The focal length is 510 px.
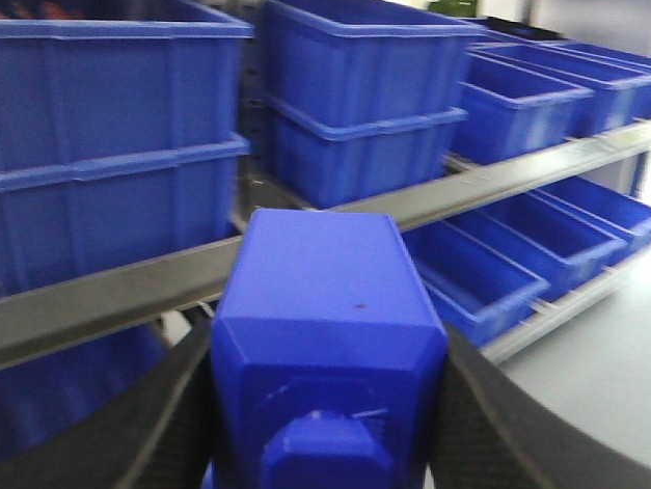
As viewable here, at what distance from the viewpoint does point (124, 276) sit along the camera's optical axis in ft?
2.009

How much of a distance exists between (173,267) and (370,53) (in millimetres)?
483

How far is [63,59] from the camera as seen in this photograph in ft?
1.858

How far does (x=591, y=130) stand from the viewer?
1.361m

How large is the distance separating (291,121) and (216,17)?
23.1 cm

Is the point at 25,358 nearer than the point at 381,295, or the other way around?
the point at 381,295

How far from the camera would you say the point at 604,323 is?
1593 millimetres

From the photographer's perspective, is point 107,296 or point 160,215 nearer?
point 107,296

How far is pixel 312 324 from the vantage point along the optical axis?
94 millimetres

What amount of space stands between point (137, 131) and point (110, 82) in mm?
71

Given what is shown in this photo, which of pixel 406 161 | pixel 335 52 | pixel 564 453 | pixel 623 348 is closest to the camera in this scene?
pixel 564 453

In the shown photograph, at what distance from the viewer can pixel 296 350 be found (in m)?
0.090

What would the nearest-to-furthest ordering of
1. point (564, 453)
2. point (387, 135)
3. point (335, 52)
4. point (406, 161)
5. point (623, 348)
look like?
point (564, 453) < point (335, 52) < point (387, 135) < point (406, 161) < point (623, 348)

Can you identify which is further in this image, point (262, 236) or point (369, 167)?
point (369, 167)

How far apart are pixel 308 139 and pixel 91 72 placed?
39.5cm

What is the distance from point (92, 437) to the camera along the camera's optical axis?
0.072 m

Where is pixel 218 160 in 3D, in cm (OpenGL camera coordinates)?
(-15.9, 12.5, -75.9)

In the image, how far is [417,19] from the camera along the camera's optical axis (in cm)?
94.2

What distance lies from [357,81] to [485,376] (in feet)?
2.709

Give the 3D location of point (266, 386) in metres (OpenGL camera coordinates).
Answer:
(-0.010, -0.025, -0.090)

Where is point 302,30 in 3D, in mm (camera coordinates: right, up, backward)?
(-38, 352, -836)

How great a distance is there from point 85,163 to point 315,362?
2.081ft

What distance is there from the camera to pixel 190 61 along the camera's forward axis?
65.9 cm
